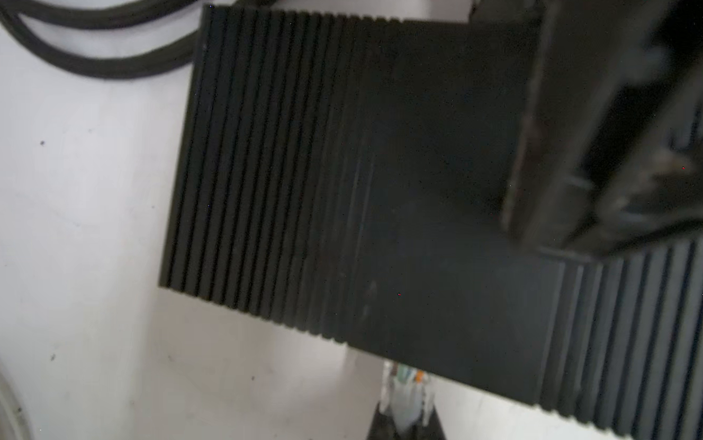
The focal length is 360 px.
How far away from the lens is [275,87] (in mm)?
82

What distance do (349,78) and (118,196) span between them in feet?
0.369

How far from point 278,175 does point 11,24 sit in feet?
0.473

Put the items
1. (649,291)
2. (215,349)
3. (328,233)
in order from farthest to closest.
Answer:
(215,349)
(328,233)
(649,291)

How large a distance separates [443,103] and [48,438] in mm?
210

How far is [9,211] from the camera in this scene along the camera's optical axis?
173 millimetres

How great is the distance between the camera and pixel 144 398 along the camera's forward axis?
5.89 inches

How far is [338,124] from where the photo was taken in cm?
7.7

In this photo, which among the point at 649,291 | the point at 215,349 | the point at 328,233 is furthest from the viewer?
the point at 215,349

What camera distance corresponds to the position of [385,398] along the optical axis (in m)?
0.084

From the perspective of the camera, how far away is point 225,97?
8.7 centimetres

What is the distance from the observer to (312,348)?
4.64 inches

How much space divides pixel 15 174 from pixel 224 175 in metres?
0.137

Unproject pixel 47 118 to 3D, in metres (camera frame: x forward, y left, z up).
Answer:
(0.158, 0.118, 0.038)

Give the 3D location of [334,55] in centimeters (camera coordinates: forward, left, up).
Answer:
(7.8, 0.3, 3.3)

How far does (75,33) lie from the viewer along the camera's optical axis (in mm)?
148

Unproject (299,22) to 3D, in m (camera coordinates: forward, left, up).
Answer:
(0.080, 0.011, 0.041)

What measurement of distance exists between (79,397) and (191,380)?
6.0 cm

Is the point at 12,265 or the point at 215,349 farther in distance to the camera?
the point at 12,265

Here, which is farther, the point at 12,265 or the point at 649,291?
the point at 12,265

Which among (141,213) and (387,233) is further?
(141,213)

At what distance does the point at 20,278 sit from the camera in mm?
174

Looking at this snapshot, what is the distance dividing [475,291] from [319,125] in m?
0.045
